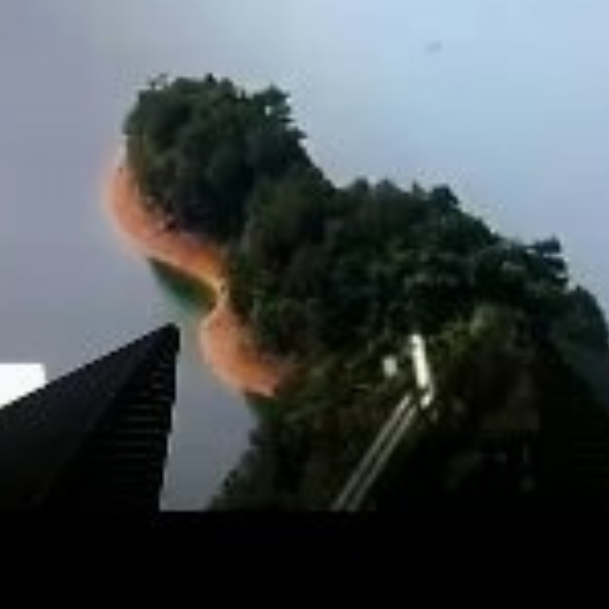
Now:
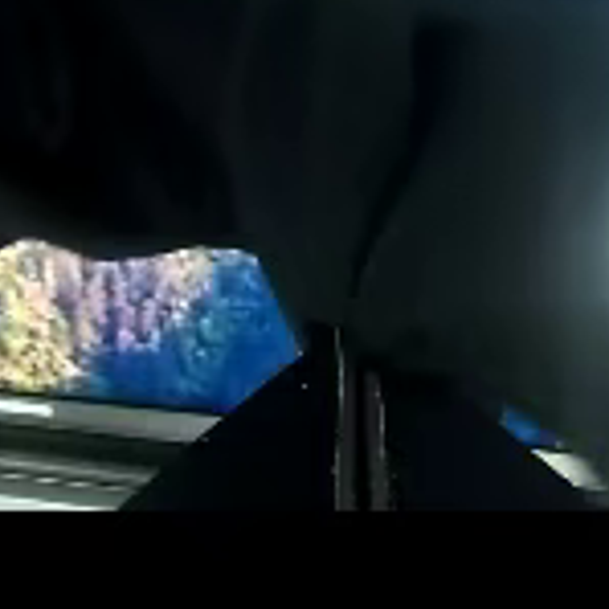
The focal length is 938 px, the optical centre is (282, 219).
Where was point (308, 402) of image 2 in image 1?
on the gripper
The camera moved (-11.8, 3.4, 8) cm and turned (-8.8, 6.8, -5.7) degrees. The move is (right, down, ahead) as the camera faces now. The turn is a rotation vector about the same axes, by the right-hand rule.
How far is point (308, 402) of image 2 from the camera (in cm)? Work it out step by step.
In image 1: it moves with the camera, so can't triangulate
Estimated depth ≈ 12.9 cm
